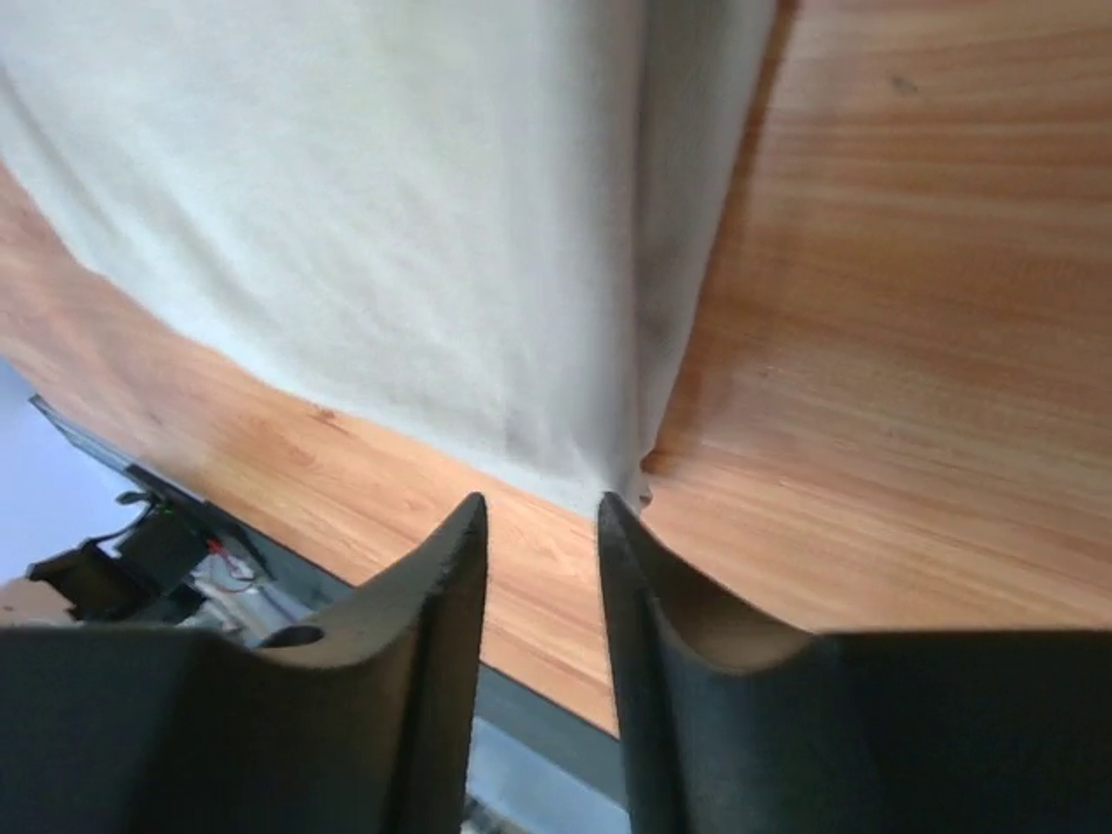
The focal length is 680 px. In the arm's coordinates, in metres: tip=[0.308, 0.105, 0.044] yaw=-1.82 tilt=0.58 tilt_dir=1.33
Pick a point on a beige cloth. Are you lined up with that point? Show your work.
Beige cloth: pixel (435, 212)
Where the gripper would land: (566, 476)
Error right in the image ≈ -0.033 m
Error up in the image ≈ 0.056 m
Image right, in the arm's axes = (cos(yaw), sin(yaw)) = (cos(-1.82), sin(-1.82)) = (-0.247, -0.969)
Image up, in the arm's axes = (-sin(yaw), cos(yaw)) = (0.969, -0.247)
Move = error right * image right + error up * image up = -0.033 * (-0.247, -0.969) + 0.056 * (0.969, -0.247) = (0.062, 0.018) m
Goal = tip + move = (0.308, 0.105) + (0.062, 0.018) = (0.370, 0.123) m
Distance to move = sqrt(0.062^2 + 0.018^2) = 0.065 m
Lined up (within 0.02 m)? 0.065 >= 0.02, so no
